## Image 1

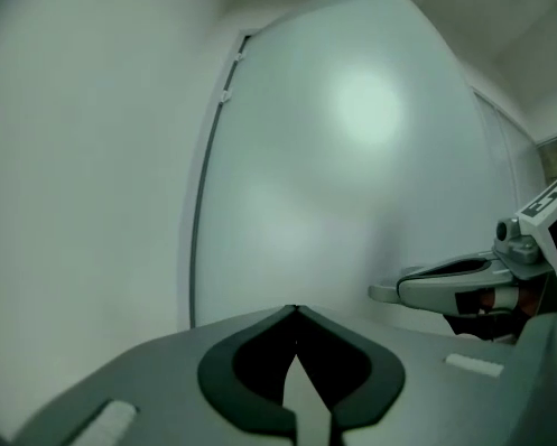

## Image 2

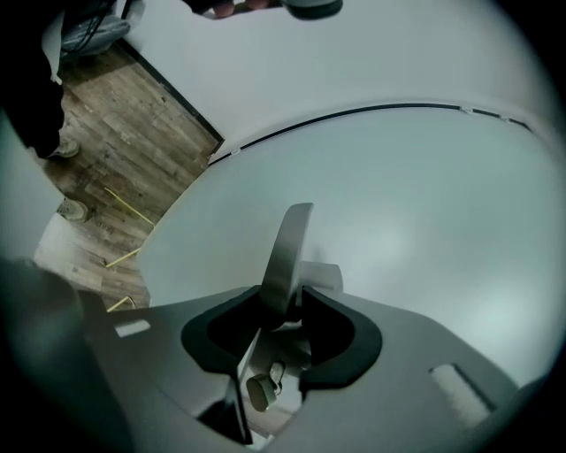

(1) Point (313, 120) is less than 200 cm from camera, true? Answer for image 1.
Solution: yes
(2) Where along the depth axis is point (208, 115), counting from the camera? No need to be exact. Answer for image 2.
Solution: It's roughly 78 cm from the lens.
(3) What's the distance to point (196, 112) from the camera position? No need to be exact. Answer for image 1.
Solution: Roughly 65 cm from the viewpoint.
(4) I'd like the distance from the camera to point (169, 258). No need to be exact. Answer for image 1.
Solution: Looks like 59 cm.
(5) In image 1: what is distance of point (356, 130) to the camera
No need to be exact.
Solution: Maybe 66 cm.
